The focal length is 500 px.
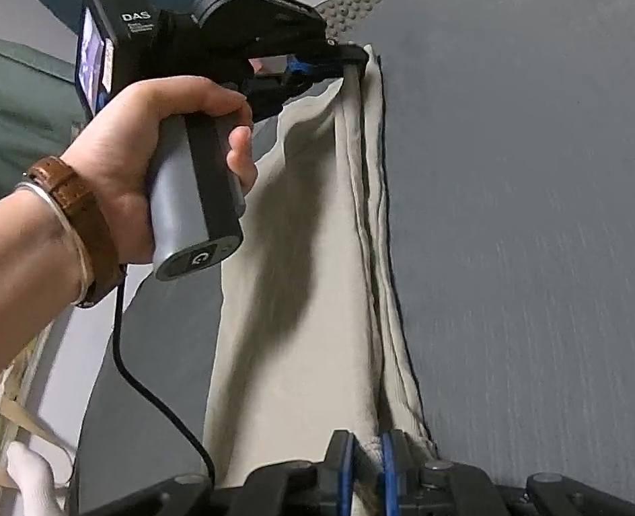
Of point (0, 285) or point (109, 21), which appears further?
point (109, 21)

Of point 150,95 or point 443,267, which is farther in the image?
point 150,95

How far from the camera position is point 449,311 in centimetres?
16.9

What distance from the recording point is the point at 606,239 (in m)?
0.126

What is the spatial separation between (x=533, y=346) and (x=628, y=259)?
0.037 metres

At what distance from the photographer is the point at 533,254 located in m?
0.147

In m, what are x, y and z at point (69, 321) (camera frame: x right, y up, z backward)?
(-0.528, -0.119, -0.971)

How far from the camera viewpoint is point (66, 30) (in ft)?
4.168

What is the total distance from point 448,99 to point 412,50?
3.50 inches

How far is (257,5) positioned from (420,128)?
115 millimetres

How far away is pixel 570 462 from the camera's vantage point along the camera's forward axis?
4.10 inches

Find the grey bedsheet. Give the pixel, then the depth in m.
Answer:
(631, 196), 0.124 m

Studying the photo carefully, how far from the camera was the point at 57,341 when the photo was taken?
934mm

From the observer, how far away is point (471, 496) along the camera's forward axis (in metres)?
0.078

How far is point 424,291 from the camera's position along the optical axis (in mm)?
186

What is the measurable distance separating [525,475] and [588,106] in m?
0.125

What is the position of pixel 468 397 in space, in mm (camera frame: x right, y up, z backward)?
(46, -42, -143)

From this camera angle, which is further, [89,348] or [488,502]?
[89,348]
